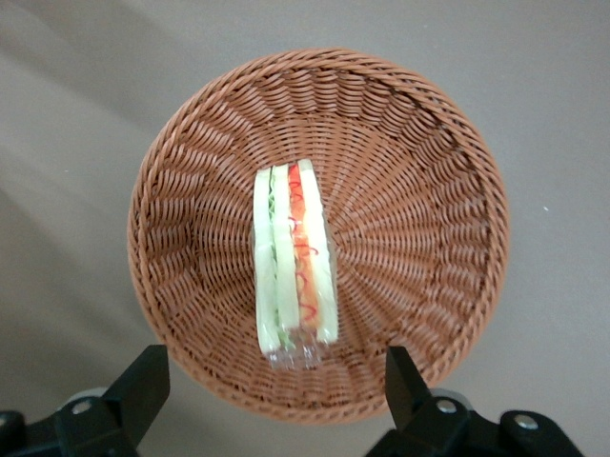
How far back from the lens is the basket near [419, 171]? (in centimeters) Leave out the unit.
Answer: 31.8
Is the distance from the camera to the spot at [439, 422] greater than the distance to the sandwich near [294, 262]?
Answer: no
Range to the spot at [47, 133]? (in centimeters) Leave out the unit.
Answer: 32.5
From the camera, how far is the spot at [133, 326]? (in centimeters) Leave out the unit.
Answer: 35.1
Is the distance from the camera to the spot at [468, 147] smaller than the distance from the camera to the spot at [53, 124]?
Answer: yes
